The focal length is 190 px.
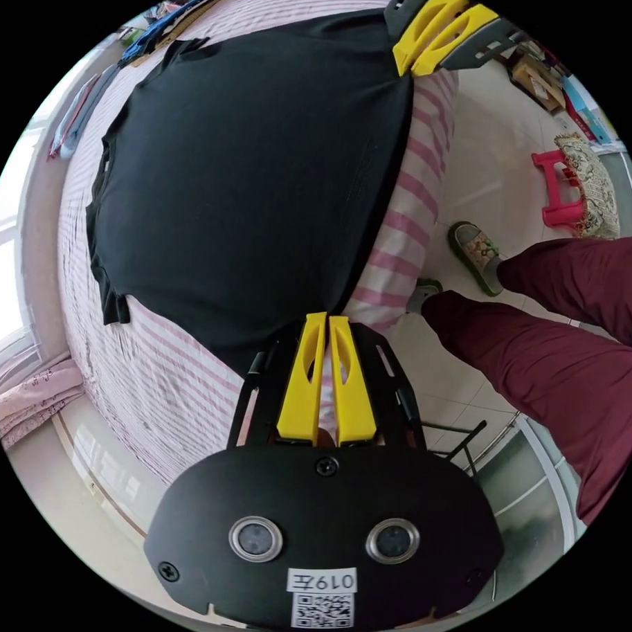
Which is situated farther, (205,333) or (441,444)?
(441,444)

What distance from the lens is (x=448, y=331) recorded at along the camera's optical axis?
1.620ft

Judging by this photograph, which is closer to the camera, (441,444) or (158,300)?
(158,300)

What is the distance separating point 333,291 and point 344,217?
74 mm

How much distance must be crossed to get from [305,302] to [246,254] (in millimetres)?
89

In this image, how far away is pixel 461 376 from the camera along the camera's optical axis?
2.920 feet

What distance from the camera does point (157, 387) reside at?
39.7cm

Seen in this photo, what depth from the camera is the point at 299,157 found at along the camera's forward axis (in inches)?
6.35

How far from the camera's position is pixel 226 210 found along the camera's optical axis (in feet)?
0.660

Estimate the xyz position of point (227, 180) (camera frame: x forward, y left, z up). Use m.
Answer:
(0.188, 0.107, 0.163)

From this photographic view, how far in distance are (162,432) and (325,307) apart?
2.605 ft

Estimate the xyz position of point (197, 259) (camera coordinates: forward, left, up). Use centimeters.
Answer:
(23.4, 16.3, 7.7)

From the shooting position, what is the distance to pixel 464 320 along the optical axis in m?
0.439

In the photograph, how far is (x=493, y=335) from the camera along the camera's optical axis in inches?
13.14

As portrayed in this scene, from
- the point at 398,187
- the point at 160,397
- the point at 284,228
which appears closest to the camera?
the point at 398,187

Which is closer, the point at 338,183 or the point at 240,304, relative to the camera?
the point at 338,183

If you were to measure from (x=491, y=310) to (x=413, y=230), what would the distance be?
401mm

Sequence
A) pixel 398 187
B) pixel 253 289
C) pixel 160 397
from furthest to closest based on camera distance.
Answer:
pixel 160 397 > pixel 253 289 > pixel 398 187

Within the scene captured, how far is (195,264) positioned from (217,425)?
13.18 inches

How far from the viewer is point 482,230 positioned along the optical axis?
2.108ft

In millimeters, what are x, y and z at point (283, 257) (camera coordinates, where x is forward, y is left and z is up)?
(202, 35, 62)

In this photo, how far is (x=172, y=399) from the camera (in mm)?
396

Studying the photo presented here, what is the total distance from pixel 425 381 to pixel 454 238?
0.747 m
